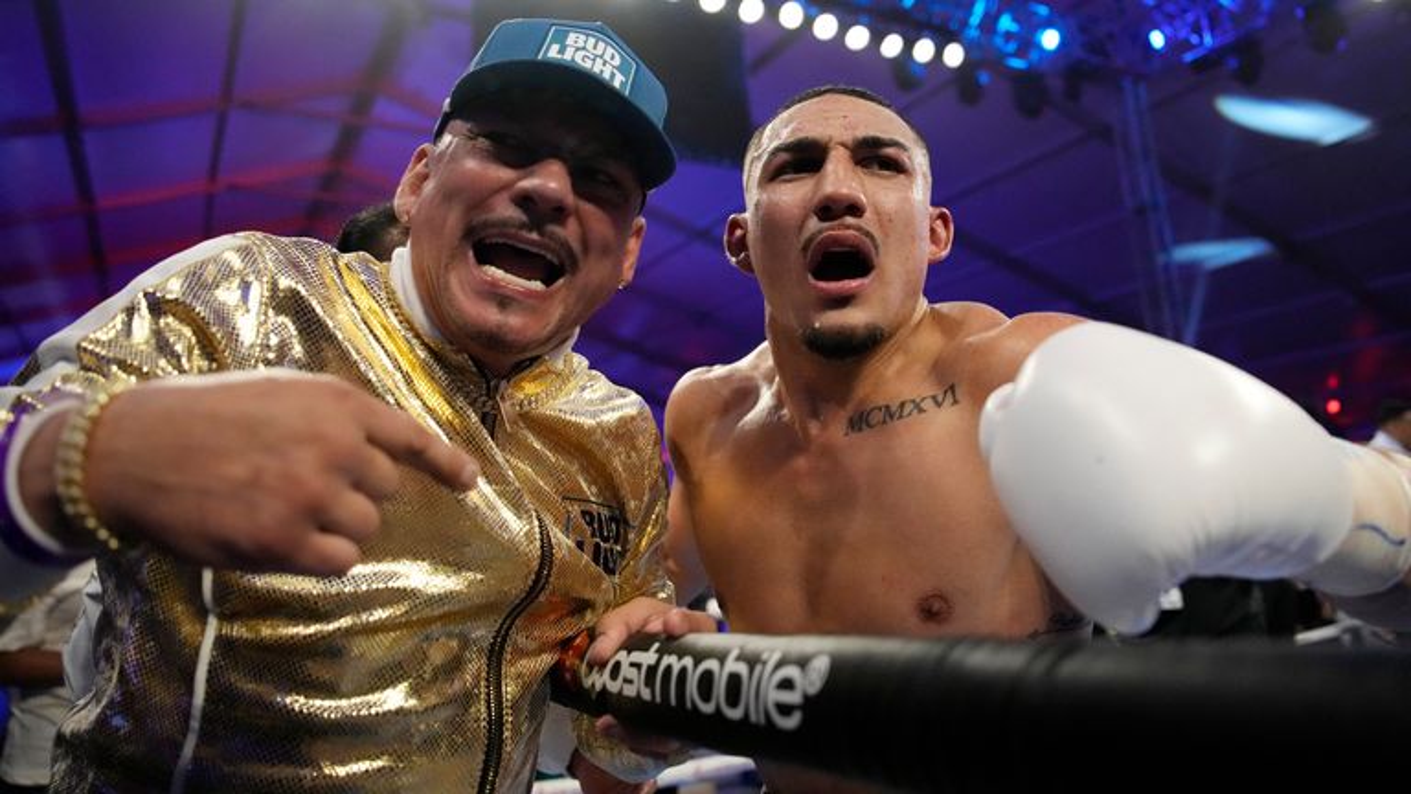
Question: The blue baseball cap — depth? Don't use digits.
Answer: nine hundred seventy-seven millimetres

